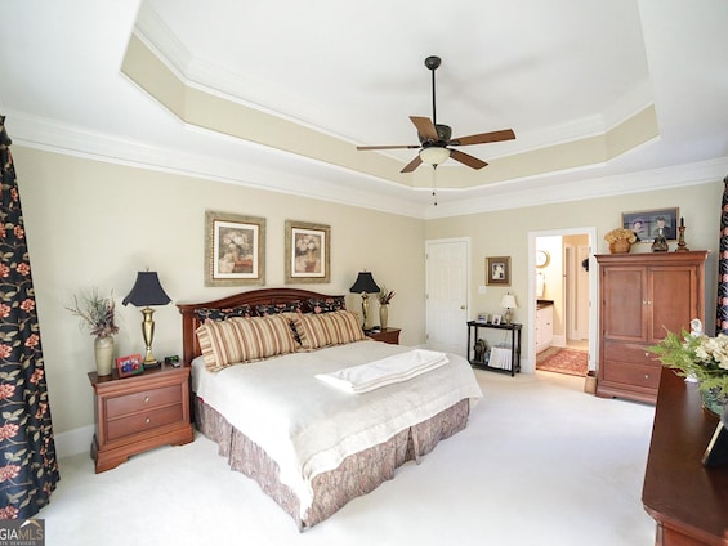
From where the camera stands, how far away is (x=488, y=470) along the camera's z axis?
2699mm

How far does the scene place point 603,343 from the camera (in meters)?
4.19

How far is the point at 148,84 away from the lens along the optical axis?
8.56ft

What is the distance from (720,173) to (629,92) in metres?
1.58

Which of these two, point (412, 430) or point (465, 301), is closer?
point (412, 430)

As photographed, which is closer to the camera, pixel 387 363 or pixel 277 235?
pixel 387 363

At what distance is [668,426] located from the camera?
149cm

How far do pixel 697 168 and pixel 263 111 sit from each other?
4733 mm

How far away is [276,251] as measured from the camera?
440 centimetres

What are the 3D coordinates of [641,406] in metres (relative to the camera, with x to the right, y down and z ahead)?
(3.10, 1.49, 3.88)

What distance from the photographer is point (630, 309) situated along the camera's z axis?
13.2ft

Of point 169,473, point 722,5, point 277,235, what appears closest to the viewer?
point 722,5

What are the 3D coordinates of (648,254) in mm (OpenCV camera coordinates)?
(3170, -206, 3861)

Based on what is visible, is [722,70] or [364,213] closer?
[722,70]

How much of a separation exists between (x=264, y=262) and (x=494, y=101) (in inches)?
120

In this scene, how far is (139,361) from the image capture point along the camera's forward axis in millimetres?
3097

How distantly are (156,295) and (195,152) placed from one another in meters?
1.50

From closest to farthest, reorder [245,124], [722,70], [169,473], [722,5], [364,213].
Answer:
1. [722,5]
2. [722,70]
3. [169,473]
4. [245,124]
5. [364,213]

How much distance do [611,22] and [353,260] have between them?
3734 mm

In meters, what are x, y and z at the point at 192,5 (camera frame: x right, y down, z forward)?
(-1.12, -1.75, 2.38)

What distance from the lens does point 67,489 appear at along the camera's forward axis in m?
2.55

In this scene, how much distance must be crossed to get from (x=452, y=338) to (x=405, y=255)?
1617mm

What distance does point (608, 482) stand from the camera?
2519mm
